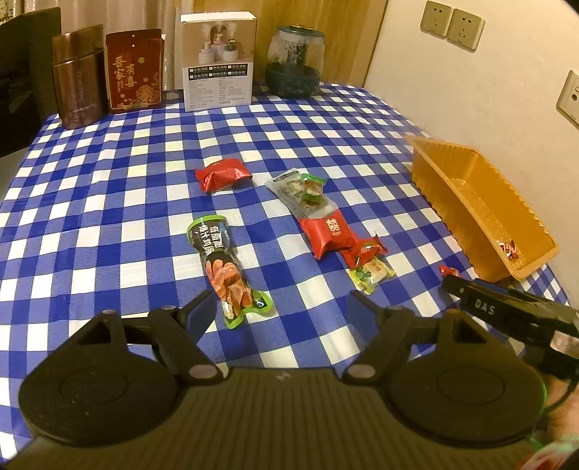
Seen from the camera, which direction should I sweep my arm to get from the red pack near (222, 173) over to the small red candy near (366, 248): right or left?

Right.

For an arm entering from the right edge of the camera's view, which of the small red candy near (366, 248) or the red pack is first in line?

The small red candy.

